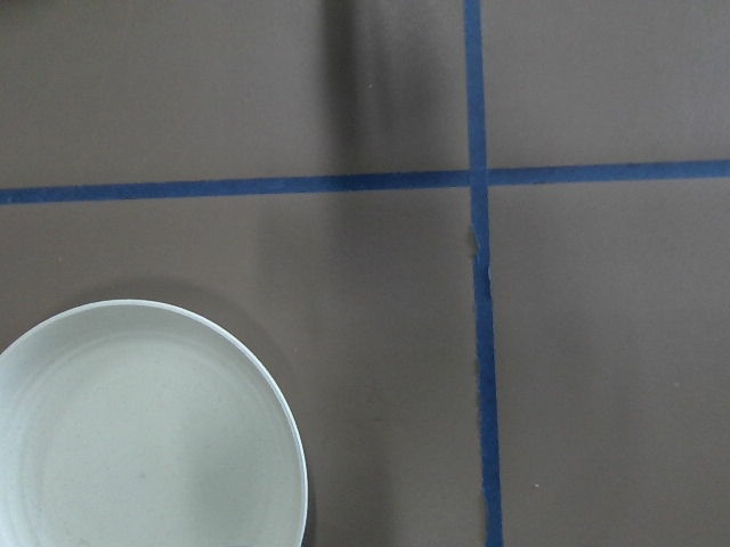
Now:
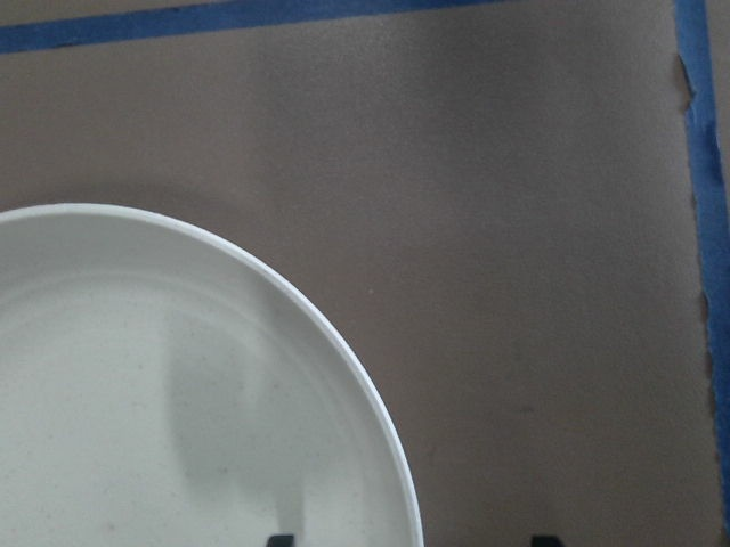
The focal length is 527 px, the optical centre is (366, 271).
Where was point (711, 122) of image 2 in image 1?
[486, 264]
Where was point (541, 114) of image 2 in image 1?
[394, 255]
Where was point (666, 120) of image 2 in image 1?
[462, 262]
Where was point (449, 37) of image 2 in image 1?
[346, 208]
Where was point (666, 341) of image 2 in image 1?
[455, 385]
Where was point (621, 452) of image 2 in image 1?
[427, 446]
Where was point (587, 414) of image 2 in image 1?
[411, 423]
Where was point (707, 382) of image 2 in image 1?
[477, 409]
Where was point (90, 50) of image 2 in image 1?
[143, 202]
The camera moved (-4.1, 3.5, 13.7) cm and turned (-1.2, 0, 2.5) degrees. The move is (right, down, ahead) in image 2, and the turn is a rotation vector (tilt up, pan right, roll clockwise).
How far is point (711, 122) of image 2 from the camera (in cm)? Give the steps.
In image 1: (486, 264)
Lens distortion: small
Without the rotation = (486, 264) rotated by (1.2, 0, -2.5) degrees = (485, 248)
Parallax in x = 485 − 711 = -226 px
Pixels from centre = 485 − 366 = 119 px
Depth = (focal length × move right − pixels from centre × move ahead) ÷ parallax = (527 × (-4.1) − 119 × 13.7) ÷ (-226) = (-2160.7 − 1630.3) ÷ (-226) = -3791 ÷ (-226) = 16.8 cm
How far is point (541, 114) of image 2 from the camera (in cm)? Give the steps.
In image 1: (394, 255)
Lens distortion: small
Without the rotation = (394, 255) rotated by (1.2, 0, -2.5) degrees = (393, 243)
Parallax in x = 393 − 541 = -148 px
Pixels from centre = 393 − 366 = 27 px
Depth = (focal length × move right − pixels from centre × move ahead) ÷ parallax = (527 × (-4.1) − 27 × 13.7) ÷ (-148) = (-2160.7 − 369.9) ÷ (-148) = -2530.6 ÷ (-148) = 17.1 cm
